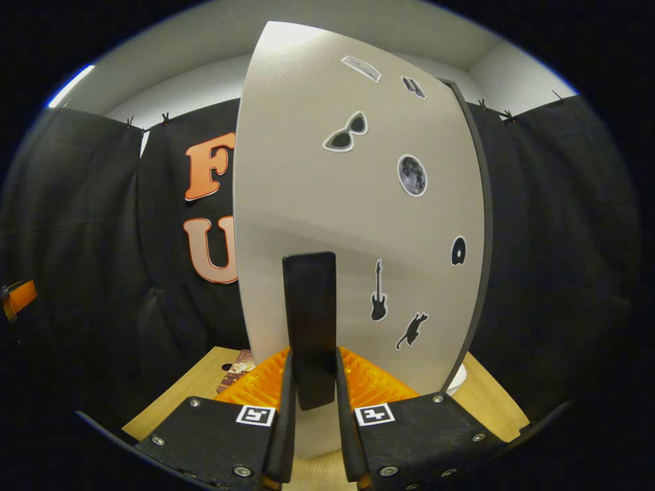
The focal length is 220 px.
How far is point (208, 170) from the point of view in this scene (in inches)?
33.77

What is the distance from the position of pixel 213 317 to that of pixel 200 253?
375 millimetres

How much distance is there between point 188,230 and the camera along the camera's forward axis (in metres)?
0.881

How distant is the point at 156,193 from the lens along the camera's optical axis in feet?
2.791

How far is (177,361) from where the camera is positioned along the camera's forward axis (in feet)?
2.137

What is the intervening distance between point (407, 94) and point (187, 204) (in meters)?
1.034

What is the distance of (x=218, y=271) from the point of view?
91.4cm

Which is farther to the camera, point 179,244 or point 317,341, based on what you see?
point 179,244

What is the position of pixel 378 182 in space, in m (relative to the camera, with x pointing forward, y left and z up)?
(0.152, -0.038, 0.053)

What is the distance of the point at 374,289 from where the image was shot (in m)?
0.159

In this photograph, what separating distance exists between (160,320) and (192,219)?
55.0cm

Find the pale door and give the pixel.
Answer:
(346, 204)

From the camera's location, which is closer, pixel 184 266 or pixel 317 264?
pixel 317 264

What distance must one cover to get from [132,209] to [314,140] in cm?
106.2

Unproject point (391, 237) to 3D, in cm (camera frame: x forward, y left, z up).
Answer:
(16.0, -4.9, 0.7)

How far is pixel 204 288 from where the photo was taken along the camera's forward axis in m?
0.919

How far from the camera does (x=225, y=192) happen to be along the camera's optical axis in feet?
2.862
